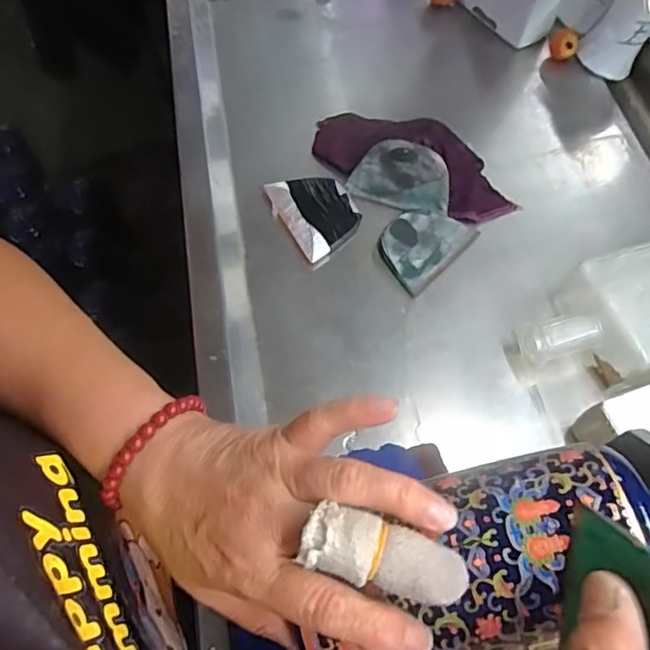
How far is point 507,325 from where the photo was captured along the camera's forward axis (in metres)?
0.45

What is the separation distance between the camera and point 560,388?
0.44 m

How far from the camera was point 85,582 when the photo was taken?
251 mm

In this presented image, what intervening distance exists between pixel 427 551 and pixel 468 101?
50.2cm

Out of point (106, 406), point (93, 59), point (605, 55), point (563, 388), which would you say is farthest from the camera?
point (93, 59)

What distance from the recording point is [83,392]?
0.30 metres

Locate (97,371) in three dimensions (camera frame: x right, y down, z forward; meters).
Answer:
(-0.118, 0.024, 0.307)

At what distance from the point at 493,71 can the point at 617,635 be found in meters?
0.56

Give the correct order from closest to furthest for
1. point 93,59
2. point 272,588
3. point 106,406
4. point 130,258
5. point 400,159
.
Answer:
1. point 272,588
2. point 106,406
3. point 400,159
4. point 130,258
5. point 93,59

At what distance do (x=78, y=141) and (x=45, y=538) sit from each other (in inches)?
55.89

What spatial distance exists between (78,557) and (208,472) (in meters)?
0.07

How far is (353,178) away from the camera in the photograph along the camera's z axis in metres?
0.51

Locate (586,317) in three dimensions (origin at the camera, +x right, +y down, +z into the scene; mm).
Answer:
(185, -6, 418)

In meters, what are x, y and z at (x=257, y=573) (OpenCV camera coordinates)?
(-0.027, 0.102, 0.242)

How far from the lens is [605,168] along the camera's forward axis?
1.760 ft

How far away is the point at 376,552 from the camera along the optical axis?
227mm

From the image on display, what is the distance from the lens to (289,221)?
48.6 centimetres

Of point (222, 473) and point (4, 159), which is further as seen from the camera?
point (4, 159)

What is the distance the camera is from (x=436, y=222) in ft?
1.59

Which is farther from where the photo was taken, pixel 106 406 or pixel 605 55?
pixel 605 55

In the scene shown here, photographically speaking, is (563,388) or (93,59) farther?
(93,59)

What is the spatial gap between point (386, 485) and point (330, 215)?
29.7cm

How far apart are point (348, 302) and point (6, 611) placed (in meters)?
0.31
